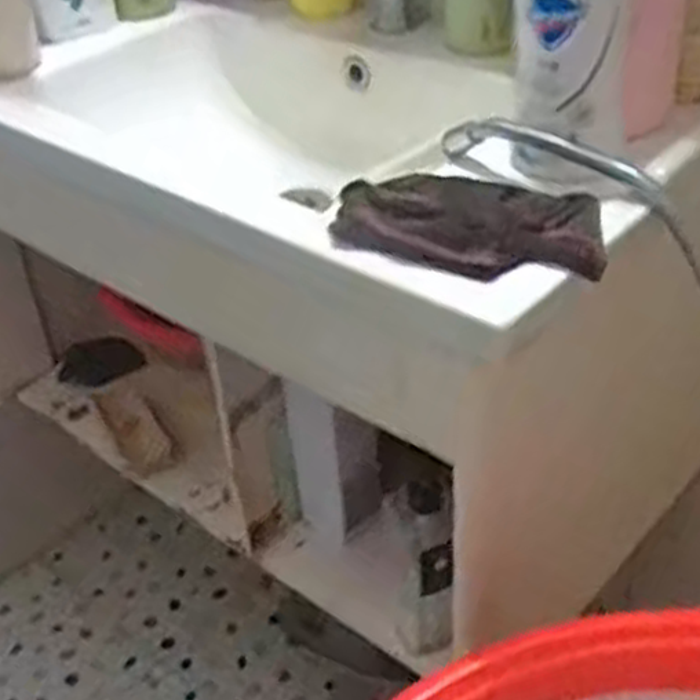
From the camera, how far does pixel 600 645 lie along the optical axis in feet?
2.114

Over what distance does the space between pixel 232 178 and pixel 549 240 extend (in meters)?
0.497

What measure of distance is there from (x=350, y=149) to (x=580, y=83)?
36.9 cm

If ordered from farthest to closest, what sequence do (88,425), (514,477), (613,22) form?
(88,425)
(514,477)
(613,22)

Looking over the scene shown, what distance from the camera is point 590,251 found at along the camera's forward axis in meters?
0.620

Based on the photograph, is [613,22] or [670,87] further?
[670,87]

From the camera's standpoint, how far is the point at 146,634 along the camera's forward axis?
1.386 meters

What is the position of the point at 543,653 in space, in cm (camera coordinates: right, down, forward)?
(12.3, 19.4, 63.3)

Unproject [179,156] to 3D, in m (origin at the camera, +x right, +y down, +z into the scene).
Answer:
(-0.178, -0.201, 1.037)

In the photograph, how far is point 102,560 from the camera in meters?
1.495

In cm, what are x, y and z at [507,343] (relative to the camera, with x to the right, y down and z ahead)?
(9.5, -0.3, 60.5)

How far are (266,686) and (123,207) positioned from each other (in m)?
0.669

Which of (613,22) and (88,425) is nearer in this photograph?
(613,22)

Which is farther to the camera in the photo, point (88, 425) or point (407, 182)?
point (88, 425)

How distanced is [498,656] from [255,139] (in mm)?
617

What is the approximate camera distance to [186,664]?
1.344 m

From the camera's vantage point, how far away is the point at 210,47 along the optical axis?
1045mm

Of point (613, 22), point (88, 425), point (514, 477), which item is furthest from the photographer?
point (88, 425)

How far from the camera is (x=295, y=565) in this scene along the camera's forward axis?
105.6 cm

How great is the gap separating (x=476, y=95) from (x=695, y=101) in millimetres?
210

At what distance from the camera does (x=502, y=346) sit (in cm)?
60.1

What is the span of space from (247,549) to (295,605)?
1.044 ft

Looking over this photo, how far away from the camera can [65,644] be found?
1.374 metres
